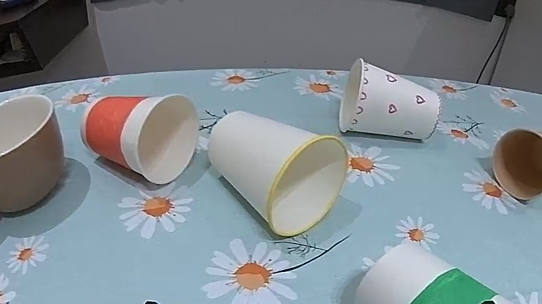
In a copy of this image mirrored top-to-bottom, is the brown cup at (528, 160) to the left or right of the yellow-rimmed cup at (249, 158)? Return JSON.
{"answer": "right"}

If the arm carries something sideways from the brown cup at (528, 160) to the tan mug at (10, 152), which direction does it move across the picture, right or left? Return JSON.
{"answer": "left"}

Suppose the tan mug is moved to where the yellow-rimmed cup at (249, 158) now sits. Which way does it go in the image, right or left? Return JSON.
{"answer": "right"}

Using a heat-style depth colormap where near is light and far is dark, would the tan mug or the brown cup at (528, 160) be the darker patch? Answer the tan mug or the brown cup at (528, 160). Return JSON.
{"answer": "the brown cup"}

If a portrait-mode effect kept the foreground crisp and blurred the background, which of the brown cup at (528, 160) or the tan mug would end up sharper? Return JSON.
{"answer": "the tan mug"}

